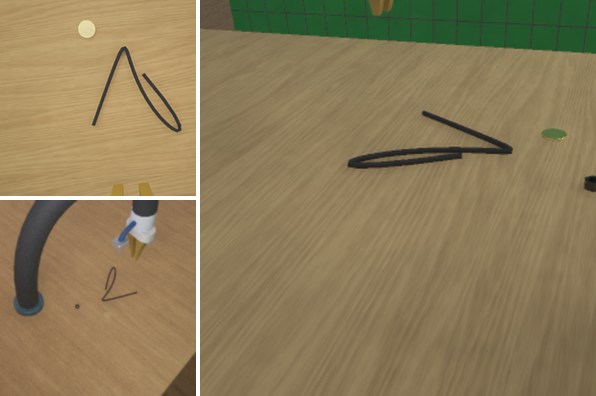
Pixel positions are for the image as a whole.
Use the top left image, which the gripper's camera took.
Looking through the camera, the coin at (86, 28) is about 20.5 cm away.
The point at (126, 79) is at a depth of 20.4 cm.
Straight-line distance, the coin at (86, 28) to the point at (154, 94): 12.8 cm.
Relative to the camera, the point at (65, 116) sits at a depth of 22.6 cm.
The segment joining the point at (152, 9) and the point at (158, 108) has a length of 13.5 cm.
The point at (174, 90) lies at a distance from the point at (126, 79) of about 7.1 cm.
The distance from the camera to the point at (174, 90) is 19.4 cm.
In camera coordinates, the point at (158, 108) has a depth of 20.0 cm.
